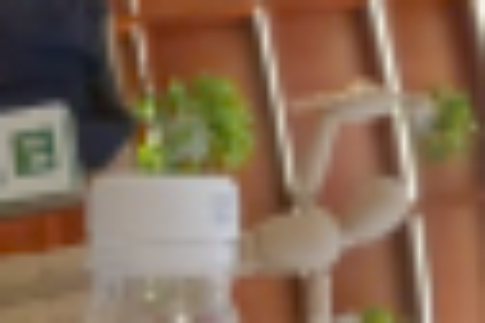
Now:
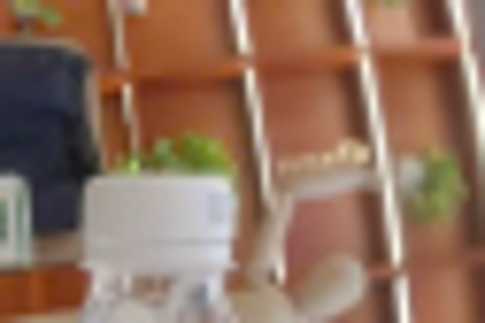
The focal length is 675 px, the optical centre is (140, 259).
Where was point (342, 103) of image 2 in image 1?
[354, 42]
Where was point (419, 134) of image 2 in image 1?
[431, 73]
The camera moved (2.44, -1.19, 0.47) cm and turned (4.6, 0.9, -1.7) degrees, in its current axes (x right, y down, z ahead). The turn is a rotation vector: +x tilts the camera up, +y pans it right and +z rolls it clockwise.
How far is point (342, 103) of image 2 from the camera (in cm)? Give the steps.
Match in image 1: (354, 42)
Lens distortion: too large to triangulate
Depth by eye ≈ 245.2 cm
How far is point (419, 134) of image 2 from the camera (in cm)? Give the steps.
Match in image 1: (431, 73)
Lens distortion: too large to triangulate
Depth by eye ≈ 245.7 cm
